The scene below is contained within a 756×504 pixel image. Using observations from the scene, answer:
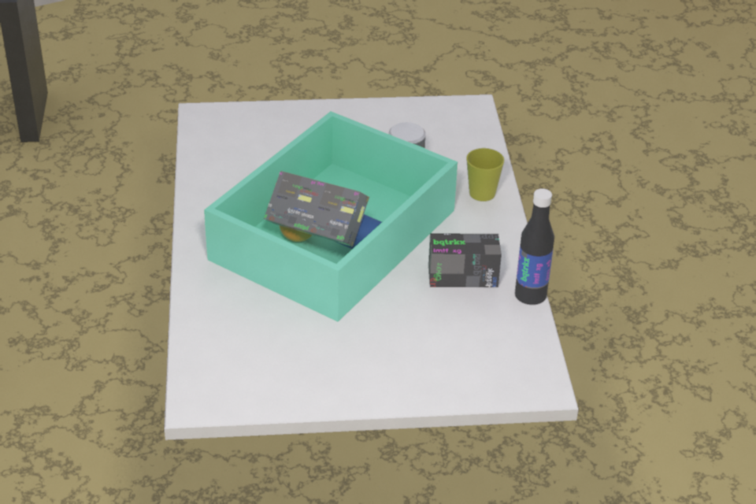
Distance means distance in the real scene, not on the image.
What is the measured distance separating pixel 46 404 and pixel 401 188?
109.2cm

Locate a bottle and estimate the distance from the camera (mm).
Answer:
[535, 253], 2448 mm

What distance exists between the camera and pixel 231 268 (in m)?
2.58

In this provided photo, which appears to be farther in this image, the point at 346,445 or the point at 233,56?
the point at 233,56

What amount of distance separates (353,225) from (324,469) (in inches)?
33.28

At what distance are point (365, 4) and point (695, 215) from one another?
1497 millimetres

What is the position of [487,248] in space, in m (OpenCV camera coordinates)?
(0.200, -0.006, 2.524)

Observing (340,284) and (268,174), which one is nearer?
(340,284)

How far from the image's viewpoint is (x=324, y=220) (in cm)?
251.5

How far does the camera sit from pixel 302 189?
100.64 inches

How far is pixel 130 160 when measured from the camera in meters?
4.05

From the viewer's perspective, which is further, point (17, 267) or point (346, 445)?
point (17, 267)

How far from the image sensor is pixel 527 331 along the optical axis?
2472 millimetres

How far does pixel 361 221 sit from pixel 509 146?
1709 mm

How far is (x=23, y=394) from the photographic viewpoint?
10.843 feet

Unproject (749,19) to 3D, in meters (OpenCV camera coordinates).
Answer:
(1.281, -0.803, 4.775)

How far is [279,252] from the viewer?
246.7 centimetres

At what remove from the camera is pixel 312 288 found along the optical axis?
8.101ft
